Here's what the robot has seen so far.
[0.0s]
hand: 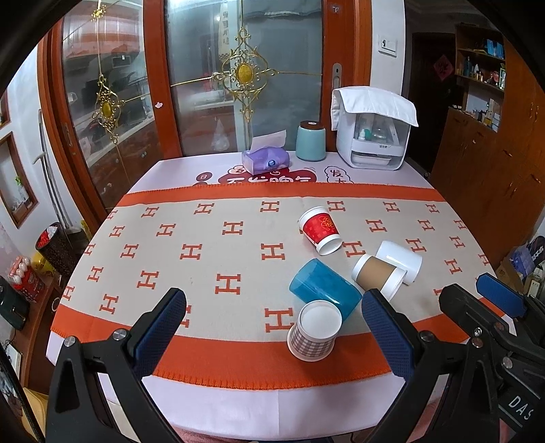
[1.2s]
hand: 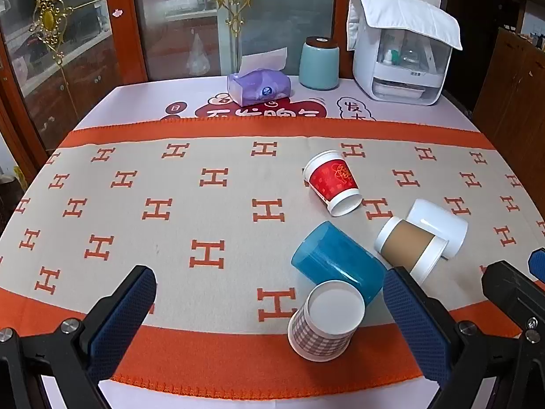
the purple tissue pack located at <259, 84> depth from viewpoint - 0.605 m
